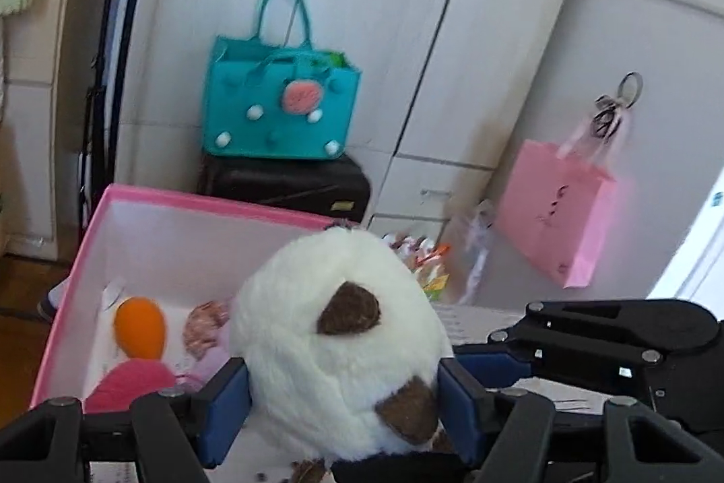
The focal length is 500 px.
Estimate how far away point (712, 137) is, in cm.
75.0
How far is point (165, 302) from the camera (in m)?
0.39
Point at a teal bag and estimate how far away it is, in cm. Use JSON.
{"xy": [279, 111], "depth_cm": 92.9}
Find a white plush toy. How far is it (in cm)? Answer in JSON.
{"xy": [336, 350], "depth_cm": 13.4}
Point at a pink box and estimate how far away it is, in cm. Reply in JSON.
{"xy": [147, 199], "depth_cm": 34.3}
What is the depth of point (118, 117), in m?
0.80
